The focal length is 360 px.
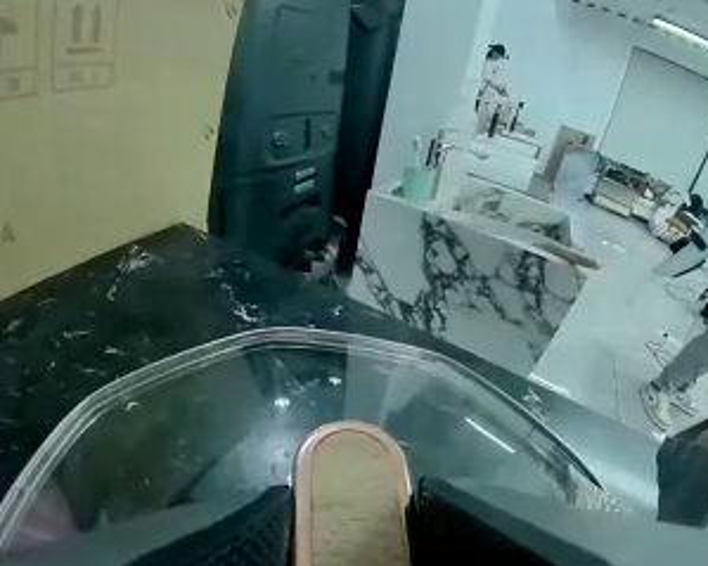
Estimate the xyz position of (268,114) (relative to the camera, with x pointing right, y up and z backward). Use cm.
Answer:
(-20.6, 41.5, -83.2)

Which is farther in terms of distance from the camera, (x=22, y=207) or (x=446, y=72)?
(x=446, y=72)

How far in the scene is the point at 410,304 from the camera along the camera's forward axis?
2.607ft

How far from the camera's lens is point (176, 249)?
332mm

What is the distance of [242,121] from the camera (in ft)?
2.57

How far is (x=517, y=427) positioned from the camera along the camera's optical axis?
0.661 feet

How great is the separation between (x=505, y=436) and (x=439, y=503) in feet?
0.46

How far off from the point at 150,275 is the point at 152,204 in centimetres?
9.3

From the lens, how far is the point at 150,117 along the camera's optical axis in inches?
11.22

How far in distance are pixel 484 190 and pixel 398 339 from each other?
90.2 centimetres

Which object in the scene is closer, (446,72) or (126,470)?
(126,470)

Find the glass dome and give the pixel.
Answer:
(176, 417)

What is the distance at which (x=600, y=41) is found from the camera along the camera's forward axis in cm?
395.9

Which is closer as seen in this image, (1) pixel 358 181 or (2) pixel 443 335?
(2) pixel 443 335

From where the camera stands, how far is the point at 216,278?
0.30 metres

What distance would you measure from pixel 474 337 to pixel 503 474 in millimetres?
599

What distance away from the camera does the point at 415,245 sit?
0.73 meters

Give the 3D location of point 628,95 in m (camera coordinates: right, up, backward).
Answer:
(3.839, 2.697, -4.099)
